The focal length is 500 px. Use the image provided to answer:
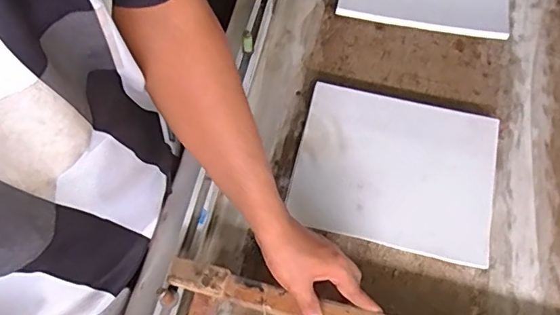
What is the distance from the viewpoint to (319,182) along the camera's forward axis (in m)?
0.683

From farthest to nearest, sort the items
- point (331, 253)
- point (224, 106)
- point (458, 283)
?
point (458, 283) > point (331, 253) > point (224, 106)

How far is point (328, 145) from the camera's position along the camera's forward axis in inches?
27.50

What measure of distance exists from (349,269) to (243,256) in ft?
0.528

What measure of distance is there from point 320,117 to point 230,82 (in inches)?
10.14

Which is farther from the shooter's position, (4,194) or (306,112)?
(306,112)

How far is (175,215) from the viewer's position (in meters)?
0.665

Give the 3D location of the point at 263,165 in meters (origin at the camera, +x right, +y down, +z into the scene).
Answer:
(-0.017, 0.009, 0.517)

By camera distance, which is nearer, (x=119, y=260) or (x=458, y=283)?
(x=119, y=260)

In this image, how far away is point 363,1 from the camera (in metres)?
0.808

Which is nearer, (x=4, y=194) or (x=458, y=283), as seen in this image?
(x=4, y=194)

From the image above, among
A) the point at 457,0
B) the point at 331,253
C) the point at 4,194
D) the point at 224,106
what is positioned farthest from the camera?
the point at 457,0

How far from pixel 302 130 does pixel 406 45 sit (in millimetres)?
224

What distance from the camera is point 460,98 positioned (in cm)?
74.9

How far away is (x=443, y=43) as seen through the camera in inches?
30.80

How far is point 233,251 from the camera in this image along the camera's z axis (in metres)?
0.661

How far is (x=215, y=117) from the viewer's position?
1.587ft

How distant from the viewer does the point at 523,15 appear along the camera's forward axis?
801 millimetres

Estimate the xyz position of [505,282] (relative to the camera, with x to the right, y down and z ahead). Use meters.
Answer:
(0.287, 0.159, 0.636)

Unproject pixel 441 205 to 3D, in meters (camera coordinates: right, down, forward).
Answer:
(0.212, 0.063, 0.658)

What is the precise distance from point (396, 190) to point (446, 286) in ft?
0.446

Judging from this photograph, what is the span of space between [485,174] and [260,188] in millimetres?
329
